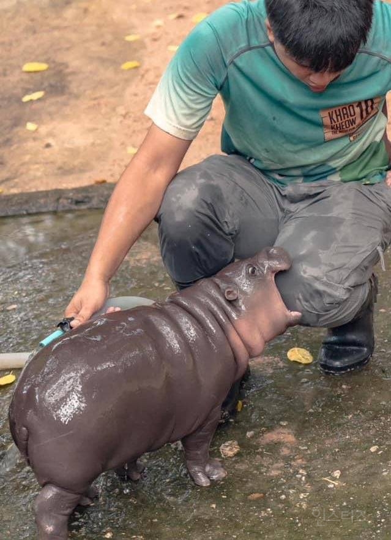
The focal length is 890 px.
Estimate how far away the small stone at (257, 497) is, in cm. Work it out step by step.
Opposite edges: (248, 497), (264, 494)
Physical span ≈ 5.6 cm
Span in the image = √((264 − 248)² + (497 − 494)²) = 16 px
Distance = focal length × physical span / span in the image = 890 × 5.6 / 16 = 311.5 cm
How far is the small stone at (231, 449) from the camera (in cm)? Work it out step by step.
Opposite edges: (219, 449), (240, 449)
Physical span ≈ 7.6 cm
Span in the image = 240 − 219 = 21 px
Distance = focal length × physical span / span in the image = 890 × 7.6 / 21 = 322.1 cm
